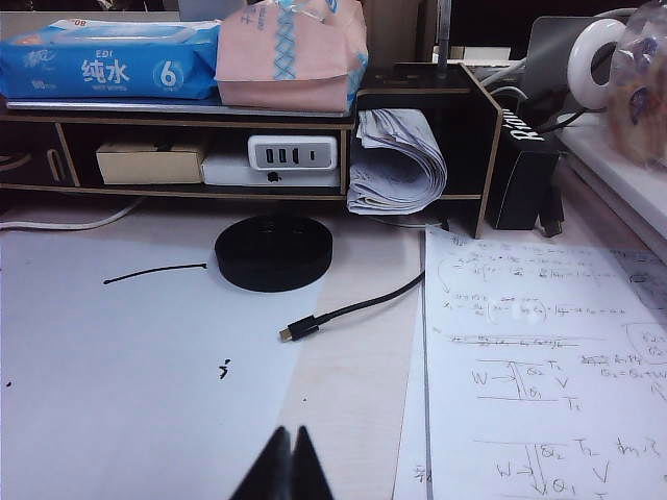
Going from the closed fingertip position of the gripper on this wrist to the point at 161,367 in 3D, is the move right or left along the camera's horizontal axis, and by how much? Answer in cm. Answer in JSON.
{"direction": "left", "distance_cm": 10.5}

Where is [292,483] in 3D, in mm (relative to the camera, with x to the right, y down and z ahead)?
(-8, 39, 79)

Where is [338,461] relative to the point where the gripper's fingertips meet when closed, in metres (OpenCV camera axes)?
(0.008, 0.074, 0.152)

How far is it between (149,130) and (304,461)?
43.4 cm

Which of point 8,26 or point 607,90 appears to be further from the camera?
point 8,26

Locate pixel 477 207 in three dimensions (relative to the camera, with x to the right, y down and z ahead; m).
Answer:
(0.127, -0.037, 0.435)

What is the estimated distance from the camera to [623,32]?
0.470 metres

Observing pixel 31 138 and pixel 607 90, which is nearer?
pixel 31 138

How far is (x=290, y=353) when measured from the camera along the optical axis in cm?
31.5

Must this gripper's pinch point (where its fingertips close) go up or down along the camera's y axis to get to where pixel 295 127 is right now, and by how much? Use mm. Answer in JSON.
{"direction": "up", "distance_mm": 138}

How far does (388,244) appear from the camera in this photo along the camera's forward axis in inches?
17.19

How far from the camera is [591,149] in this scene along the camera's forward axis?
499 mm

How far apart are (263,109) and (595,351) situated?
0.306 metres

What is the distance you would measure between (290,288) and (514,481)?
20.4 centimetres

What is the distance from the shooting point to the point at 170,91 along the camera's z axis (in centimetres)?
39.6

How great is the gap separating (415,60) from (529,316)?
374mm

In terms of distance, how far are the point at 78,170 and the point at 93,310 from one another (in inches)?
5.83

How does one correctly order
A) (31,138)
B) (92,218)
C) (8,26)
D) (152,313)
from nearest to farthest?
(152,313)
(31,138)
(92,218)
(8,26)

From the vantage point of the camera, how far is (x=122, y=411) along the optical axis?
27.5 centimetres

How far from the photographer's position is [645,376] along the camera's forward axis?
0.983ft

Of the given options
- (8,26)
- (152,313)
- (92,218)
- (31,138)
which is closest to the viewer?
(152,313)

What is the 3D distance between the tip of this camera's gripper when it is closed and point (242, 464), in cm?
17.4

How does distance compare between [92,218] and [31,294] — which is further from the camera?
[92,218]

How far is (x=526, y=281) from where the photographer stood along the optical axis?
387 millimetres

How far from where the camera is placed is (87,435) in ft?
0.855

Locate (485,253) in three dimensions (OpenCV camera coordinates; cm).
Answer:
(13.0, 0.5, 42.2)

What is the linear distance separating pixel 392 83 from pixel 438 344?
0.282 meters
